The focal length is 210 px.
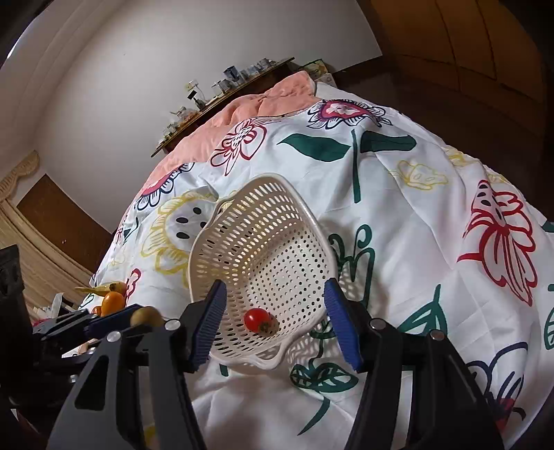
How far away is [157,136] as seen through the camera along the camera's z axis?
8.119 feet

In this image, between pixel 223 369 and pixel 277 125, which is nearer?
pixel 223 369

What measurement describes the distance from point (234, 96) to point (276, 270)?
2.400 meters

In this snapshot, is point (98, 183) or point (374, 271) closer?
point (374, 271)

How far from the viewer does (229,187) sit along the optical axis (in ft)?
1.427

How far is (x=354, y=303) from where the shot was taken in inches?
3.65

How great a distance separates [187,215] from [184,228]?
35 millimetres

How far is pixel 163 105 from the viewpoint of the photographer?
7.237 ft

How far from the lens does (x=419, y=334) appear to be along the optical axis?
0.102 meters

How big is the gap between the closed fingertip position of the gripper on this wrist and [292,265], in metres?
0.114

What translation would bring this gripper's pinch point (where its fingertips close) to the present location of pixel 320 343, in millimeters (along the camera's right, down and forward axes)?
(41, 70, 45)

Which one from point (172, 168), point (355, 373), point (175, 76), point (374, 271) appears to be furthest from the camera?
point (175, 76)

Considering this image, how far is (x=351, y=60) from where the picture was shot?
2.171 metres

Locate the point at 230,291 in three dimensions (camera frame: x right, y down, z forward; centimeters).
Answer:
(-5.8, 8.2, 26.3)

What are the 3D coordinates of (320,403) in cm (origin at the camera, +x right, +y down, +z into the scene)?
(3.8, 14.4, 12.8)

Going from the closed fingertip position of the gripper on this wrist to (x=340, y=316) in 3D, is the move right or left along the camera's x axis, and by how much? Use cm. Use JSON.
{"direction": "right", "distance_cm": 2.9}

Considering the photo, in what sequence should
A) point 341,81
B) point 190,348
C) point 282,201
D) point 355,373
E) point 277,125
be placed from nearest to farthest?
point 190,348 < point 355,373 < point 282,201 < point 277,125 < point 341,81

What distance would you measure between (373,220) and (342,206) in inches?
1.78

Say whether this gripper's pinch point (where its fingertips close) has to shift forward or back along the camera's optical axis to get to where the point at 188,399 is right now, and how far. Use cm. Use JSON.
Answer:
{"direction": "back", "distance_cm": 8.2}

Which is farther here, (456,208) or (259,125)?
(259,125)

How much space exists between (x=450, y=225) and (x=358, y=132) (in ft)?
0.701

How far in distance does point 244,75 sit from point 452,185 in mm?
2748

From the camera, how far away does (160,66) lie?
1.822 metres

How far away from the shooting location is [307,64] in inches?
83.43

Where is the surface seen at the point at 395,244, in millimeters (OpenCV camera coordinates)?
(112, 15, 174)

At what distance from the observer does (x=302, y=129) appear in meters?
0.392

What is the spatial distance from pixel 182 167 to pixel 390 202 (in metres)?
0.521
